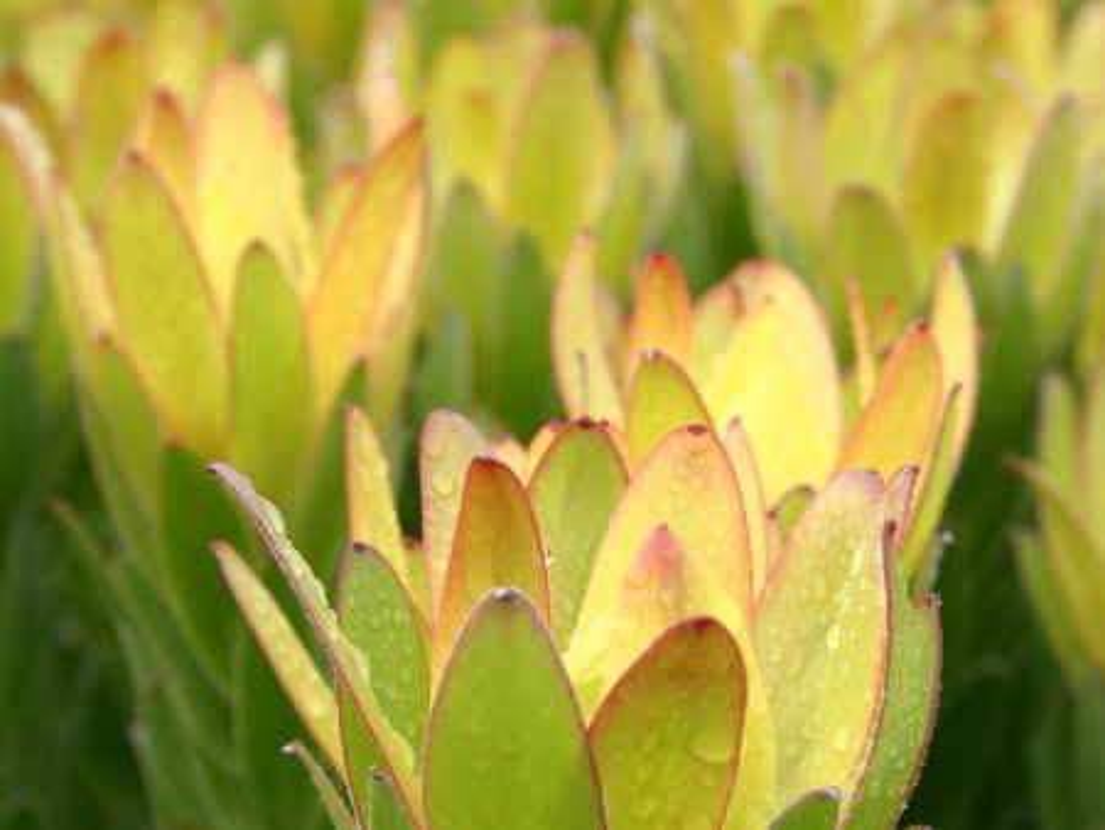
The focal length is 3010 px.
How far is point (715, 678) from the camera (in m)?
0.43
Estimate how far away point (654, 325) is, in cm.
53.2
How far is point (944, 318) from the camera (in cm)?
53.7
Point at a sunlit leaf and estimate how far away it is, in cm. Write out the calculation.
Pixel: (489, 551)
Edges: (438, 674), (511, 472)
Span in the image = sqrt((511 - 438)**2 + (674 - 472)**2) = 215 px
Actual span ~ 3.2 cm
Depth = focal length * actual span / span in the image = 3010 * 3.2 / 215 = 44.8 cm
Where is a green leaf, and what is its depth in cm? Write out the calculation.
Pixel: (826, 634)
Edges: (809, 789), (845, 475)
Span in the image = sqrt((845 - 809)**2 + (789 - 475)**2) = 316 px
Actual span ~ 4.8 cm
Depth = focal length * actual span / span in the image = 3010 * 4.8 / 316 = 45.7 cm
